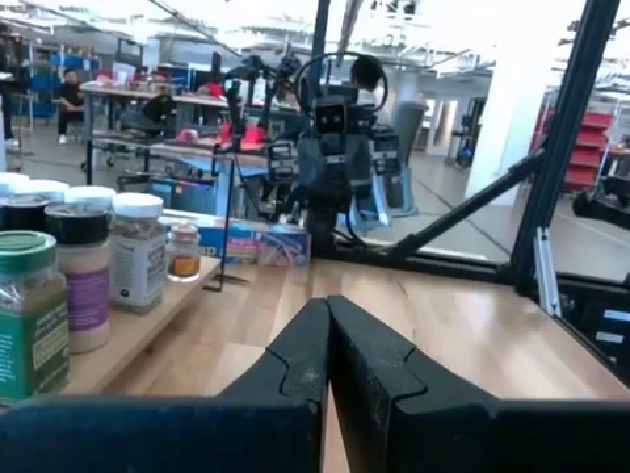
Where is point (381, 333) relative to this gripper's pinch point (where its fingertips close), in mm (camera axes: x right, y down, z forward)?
(9, -2, -29)

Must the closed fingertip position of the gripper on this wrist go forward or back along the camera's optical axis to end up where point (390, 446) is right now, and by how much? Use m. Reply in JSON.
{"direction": "back", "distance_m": 0.045}

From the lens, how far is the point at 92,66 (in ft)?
11.704

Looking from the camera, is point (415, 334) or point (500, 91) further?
point (500, 91)

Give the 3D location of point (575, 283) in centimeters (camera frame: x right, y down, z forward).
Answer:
(45.1, 8.1, 76.1)

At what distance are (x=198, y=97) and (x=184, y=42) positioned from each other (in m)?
0.782

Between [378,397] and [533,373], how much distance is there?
46.6 cm

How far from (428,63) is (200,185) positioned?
228.1 cm

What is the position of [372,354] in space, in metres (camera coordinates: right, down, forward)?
(0.010, 0.020, 0.073)

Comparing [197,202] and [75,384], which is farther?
[197,202]

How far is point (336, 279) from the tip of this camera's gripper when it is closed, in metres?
0.530

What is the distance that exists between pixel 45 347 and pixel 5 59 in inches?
162.43

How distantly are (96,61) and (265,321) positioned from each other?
12.909 ft

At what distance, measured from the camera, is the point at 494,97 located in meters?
3.558

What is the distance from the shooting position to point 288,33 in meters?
3.356

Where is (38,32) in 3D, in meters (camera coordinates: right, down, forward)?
(-2.350, -1.737, 3.451)

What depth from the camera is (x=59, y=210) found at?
0.305m

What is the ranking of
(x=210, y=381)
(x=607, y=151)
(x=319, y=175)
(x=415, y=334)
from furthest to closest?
(x=607, y=151) > (x=319, y=175) > (x=415, y=334) > (x=210, y=381)

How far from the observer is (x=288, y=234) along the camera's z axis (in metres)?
0.694

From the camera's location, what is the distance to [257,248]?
68.8 centimetres

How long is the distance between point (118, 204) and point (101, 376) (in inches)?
5.89

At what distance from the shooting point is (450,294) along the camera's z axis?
0.633 m

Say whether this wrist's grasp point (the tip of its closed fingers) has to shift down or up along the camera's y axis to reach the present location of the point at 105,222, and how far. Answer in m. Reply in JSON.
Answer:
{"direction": "up", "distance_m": 0.031}

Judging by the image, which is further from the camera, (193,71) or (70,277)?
(193,71)

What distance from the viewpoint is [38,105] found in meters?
3.523

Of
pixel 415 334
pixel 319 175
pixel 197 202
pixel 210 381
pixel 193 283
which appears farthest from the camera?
pixel 197 202

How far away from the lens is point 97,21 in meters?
3.464
